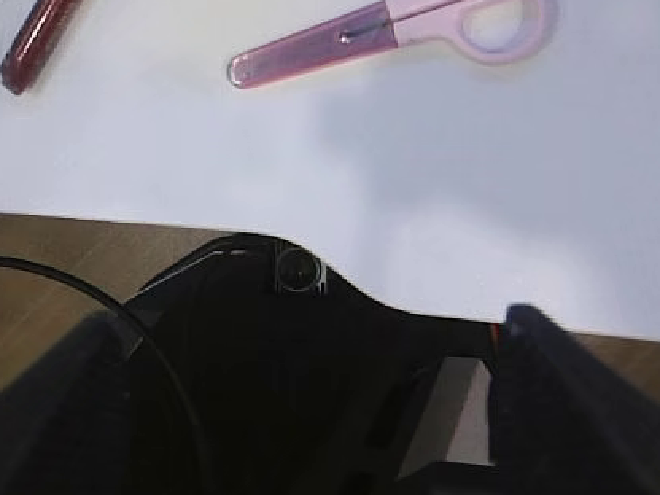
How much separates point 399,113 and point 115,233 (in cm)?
96.5

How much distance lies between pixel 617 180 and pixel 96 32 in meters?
0.218

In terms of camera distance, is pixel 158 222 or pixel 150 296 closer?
pixel 158 222

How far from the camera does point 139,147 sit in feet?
1.068

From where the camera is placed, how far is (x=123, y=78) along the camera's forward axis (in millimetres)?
324

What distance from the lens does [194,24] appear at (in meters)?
0.313

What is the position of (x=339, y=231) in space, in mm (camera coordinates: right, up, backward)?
(4, 6, -306)

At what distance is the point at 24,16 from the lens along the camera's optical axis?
334 millimetres

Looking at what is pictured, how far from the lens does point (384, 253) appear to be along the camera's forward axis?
0.302 m

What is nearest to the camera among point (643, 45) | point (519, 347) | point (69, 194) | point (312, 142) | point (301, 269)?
point (519, 347)

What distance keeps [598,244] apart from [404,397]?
1.734ft

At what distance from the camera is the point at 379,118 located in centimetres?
29.7

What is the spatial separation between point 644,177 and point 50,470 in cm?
23.7

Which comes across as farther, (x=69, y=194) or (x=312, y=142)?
(x=69, y=194)

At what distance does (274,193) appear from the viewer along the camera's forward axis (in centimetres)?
31.1

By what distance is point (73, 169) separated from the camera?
13.19 inches

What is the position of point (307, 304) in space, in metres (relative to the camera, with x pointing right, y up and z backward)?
(-0.026, -0.065, -0.903)

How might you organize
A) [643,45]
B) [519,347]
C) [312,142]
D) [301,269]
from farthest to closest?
[301,269] > [312,142] > [643,45] > [519,347]

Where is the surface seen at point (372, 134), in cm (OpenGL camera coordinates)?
(1.7, 4.3, -29.8)

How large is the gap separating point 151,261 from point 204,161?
0.890m

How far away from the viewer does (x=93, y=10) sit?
1.068 feet

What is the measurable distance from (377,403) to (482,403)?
0.190m
